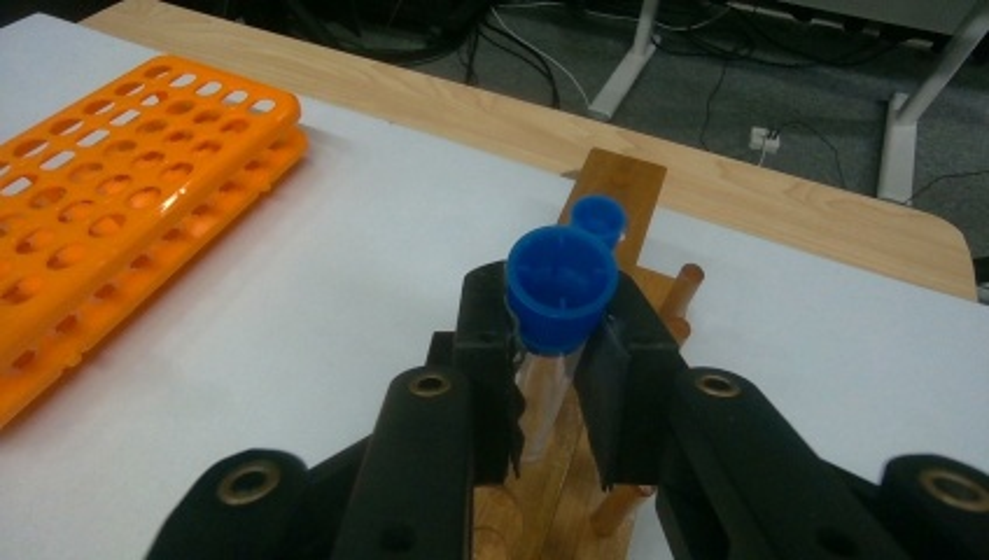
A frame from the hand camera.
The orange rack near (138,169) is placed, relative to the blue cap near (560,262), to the left in this shot.
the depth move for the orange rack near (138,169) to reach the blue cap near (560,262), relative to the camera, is closer
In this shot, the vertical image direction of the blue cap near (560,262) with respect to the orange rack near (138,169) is down.
